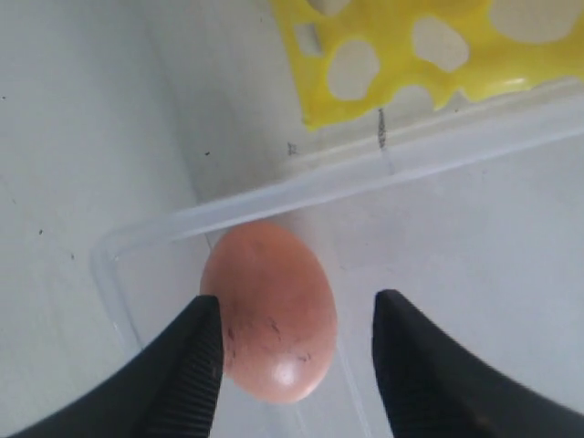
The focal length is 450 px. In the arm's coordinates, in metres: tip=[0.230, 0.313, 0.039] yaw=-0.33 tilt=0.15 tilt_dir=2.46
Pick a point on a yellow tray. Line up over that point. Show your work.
Yellow tray: at (310, 101)
Where the gripper would land: (297, 320)
Gap right in the image ≈ -0.001 m
Gap up in the image ≈ 0.056 m
Image right, in the arm's axes = (cos(yaw), sin(yaw)) = (cos(-0.33), sin(-0.33)) = (0.946, -0.324)
Image up, in the arm's axes = (-sin(yaw), cos(yaw)) = (0.324, 0.946)
Move = gap right × image right + gap up × image up = -0.001 × (0.946, -0.324) + 0.056 × (0.324, 0.946) = (0.017, 0.053) m
Target = tip + move = (0.230, 0.313) + (0.017, 0.053) = (0.247, 0.366) m
Distance to move = √(0.017² + 0.053²) = 0.056 m
Already lined up (within 0.02 m)? 0.056 ≥ 0.02, so no
